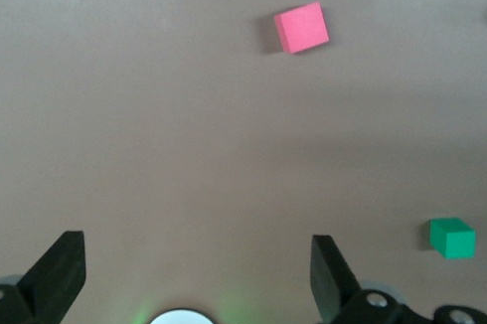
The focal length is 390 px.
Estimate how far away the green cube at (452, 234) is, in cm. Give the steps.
True size ≈ 7.0 cm
Opposite edges: (452, 218), (452, 258)
Apparent size = 258 - 218 = 40 px
Distance = focal length * true size / apparent size = 390 * 7.0 / 40 = 68.2 cm
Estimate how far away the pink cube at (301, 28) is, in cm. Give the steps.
True size ≈ 6.7 cm
Opposite edges: (279, 36), (324, 21)
Apparent size = sqrt((324 - 279)^2 + (36 - 21)^2) = 47 px
Distance = focal length * true size / apparent size = 390 * 6.7 / 47 = 55.6 cm
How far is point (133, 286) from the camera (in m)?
0.710
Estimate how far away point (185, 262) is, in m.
0.701
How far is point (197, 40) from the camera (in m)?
0.622
